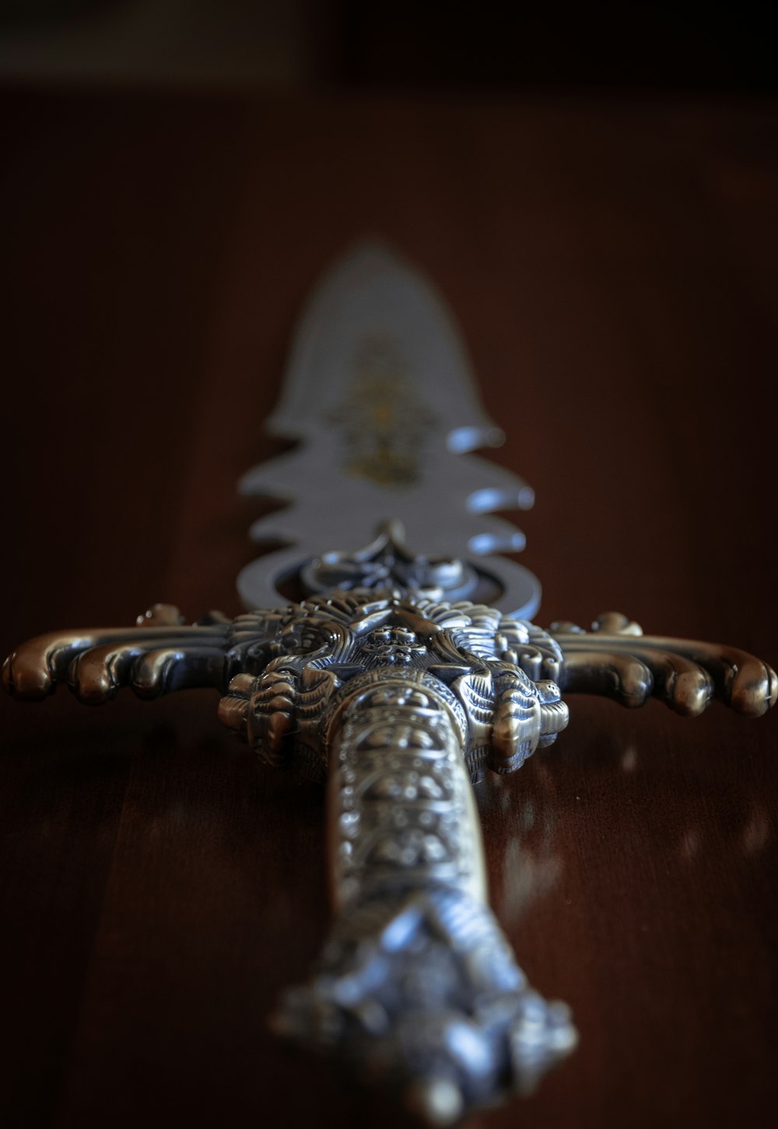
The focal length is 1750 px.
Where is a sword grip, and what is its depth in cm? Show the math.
Location: (418, 913)
Edge pixels: (374, 672), (452, 1119)
Size in pixels = sqrt((452 - 374)**2 + (1119 - 672)**2) = 454 px
Real size ~ 7.8 cm
Depth = focal length * real size / size in pixels = 1750 * 7.8 / 454 = 30.1 cm
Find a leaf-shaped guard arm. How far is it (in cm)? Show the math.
Location: (660, 668)
Edge pixels: (562, 650), (777, 691)
Size in pixels = sqrt((777 - 562)**2 + (691 - 650)**2) = 219 px
Real size ~ 4.7 cm
Depth = focal length * real size / size in pixels = 1750 * 4.7 / 219 = 37.6 cm
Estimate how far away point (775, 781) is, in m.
0.388
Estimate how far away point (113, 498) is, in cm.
50.3
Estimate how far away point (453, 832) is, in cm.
31.5
